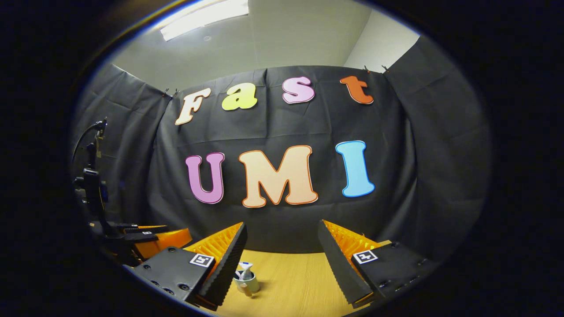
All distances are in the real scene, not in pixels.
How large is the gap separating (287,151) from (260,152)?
5.28 inches

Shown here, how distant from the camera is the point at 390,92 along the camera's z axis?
26.50 inches

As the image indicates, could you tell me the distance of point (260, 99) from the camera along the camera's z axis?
0.760 metres

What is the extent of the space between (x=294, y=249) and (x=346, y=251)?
70.0 centimetres

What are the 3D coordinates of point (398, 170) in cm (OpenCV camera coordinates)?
(65.4, 5.5, 60.4)

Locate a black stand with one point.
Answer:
(93, 185)

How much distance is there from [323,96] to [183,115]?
0.944 meters

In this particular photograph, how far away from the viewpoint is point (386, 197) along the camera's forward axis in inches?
23.07

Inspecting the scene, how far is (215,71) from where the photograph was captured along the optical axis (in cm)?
145.8

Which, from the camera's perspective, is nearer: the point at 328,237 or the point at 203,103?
the point at 328,237

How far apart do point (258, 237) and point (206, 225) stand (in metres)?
0.356

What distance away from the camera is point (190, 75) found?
1.329 m

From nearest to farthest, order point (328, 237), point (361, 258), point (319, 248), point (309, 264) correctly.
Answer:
point (361, 258)
point (328, 237)
point (309, 264)
point (319, 248)

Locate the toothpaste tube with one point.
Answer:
[245,269]

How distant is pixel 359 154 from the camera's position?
0.648 meters

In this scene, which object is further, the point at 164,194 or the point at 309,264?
the point at 164,194

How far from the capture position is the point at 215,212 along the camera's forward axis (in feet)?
2.344

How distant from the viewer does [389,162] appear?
61.9cm

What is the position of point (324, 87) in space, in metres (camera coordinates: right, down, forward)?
(0.259, -0.523, 0.739)
